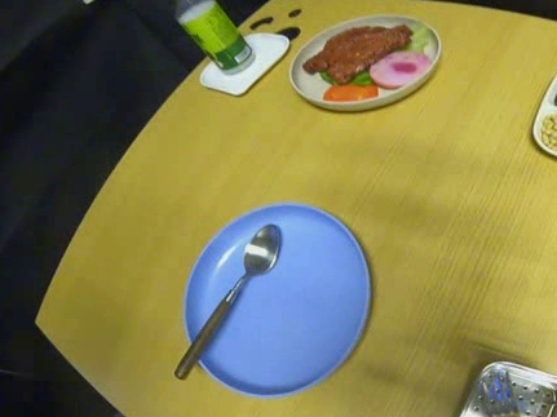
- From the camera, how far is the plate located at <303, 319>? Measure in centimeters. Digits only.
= 38.9
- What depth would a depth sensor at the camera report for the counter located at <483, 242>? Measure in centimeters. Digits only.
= 35.5
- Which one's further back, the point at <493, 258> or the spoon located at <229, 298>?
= spoon located at <229, 298>
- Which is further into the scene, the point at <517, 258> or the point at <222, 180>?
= point at <222, 180>
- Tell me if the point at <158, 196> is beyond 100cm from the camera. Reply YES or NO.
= NO
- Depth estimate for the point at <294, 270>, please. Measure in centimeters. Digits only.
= 42.3
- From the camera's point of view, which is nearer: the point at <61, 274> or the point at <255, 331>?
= point at <255, 331>
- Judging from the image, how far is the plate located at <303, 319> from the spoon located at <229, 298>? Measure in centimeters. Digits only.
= 8.3
